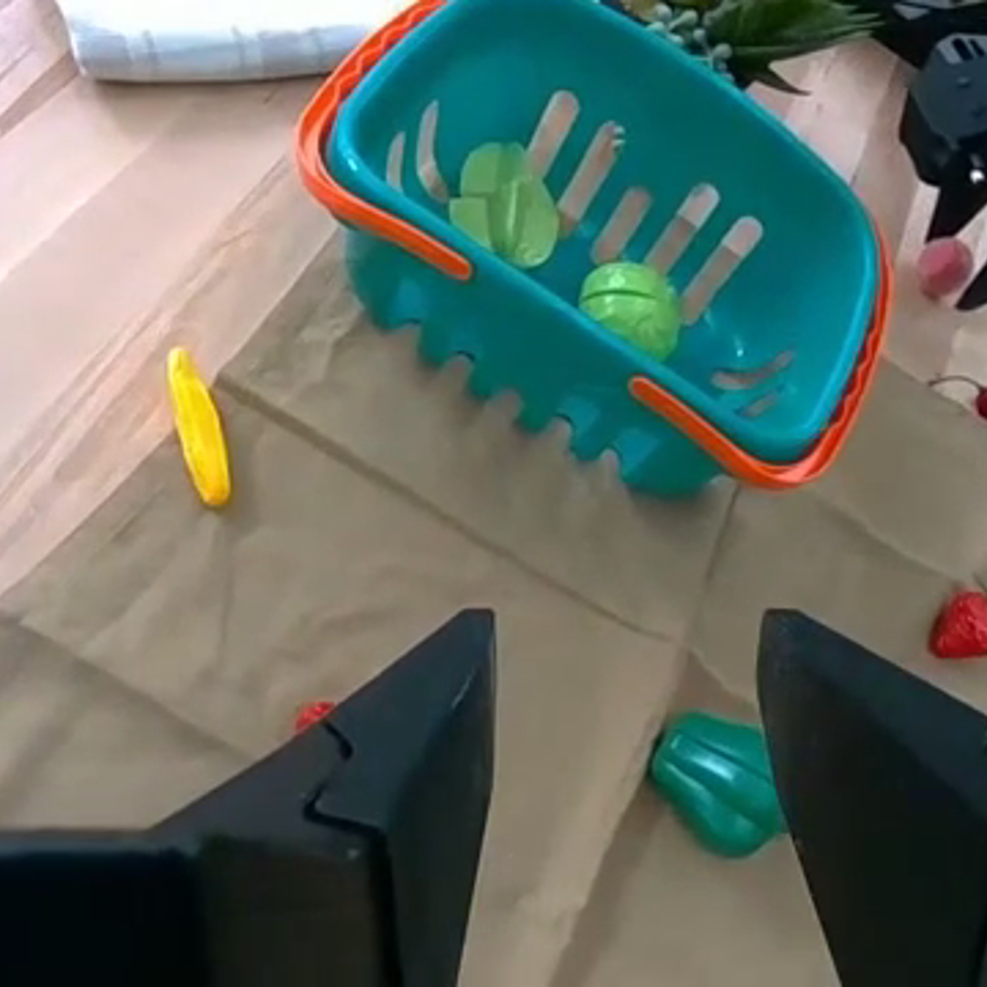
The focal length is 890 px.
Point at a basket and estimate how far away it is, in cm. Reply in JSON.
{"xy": [541, 72], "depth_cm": 40.0}
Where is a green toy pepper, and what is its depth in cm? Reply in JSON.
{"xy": [711, 780], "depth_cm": 33.5}
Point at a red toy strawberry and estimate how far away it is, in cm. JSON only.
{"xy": [974, 626], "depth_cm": 41.8}
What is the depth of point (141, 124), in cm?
38.9
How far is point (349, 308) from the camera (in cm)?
39.0
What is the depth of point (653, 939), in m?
0.327
